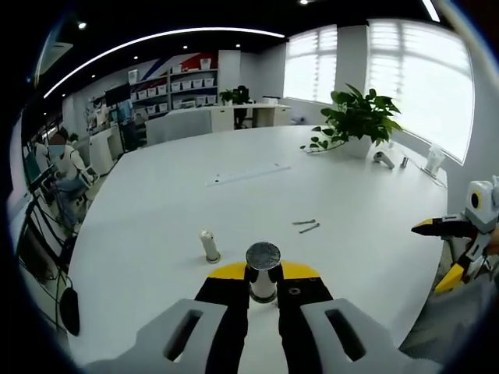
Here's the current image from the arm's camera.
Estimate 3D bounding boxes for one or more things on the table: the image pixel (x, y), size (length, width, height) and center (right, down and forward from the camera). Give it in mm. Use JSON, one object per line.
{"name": "white cylindrical bottle", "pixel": [213, 255], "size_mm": [23, 15, 65], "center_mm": [-64, 98, 249]}

